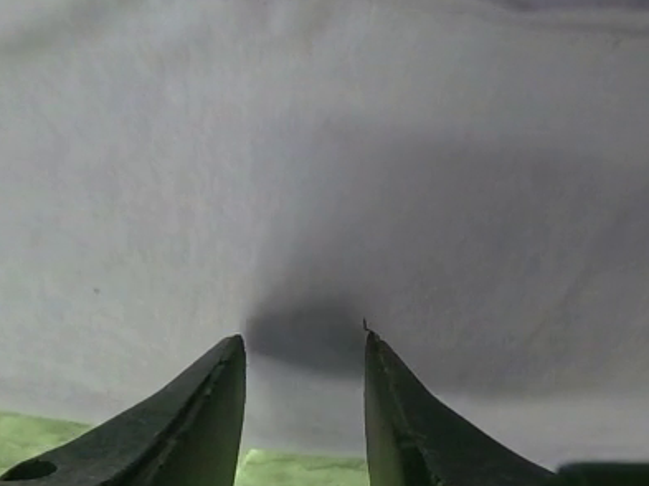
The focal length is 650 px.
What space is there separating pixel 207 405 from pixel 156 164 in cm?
5.9

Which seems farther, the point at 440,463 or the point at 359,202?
the point at 359,202

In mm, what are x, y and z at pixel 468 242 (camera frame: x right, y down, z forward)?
(32, 0, 146)

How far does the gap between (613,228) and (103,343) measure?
0.12 m

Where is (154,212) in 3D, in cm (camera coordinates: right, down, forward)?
(-3.8, -0.7, 14.7)

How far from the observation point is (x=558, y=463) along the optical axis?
0.17m

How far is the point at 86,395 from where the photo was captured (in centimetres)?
17.4

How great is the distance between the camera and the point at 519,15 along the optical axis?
0.12 metres

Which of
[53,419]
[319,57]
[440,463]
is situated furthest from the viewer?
[53,419]

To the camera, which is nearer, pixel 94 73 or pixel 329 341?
pixel 94 73

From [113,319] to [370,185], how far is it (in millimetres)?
73

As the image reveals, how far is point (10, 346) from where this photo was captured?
0.17 meters

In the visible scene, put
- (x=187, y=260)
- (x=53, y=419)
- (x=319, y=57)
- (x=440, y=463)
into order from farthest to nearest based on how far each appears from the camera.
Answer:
(x=53, y=419) > (x=187, y=260) > (x=319, y=57) > (x=440, y=463)

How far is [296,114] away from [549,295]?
72 mm

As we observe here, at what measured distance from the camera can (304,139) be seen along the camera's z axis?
13.8cm

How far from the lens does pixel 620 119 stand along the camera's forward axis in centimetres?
13.1

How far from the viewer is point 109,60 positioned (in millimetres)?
132

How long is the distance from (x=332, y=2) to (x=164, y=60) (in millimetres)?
36

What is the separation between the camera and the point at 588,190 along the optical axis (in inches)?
5.45

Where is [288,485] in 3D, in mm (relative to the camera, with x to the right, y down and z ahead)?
(-11, 70, 185)

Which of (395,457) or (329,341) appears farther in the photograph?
(329,341)

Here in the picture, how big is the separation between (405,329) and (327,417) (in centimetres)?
3.5

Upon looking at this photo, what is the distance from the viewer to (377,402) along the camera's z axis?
114 millimetres
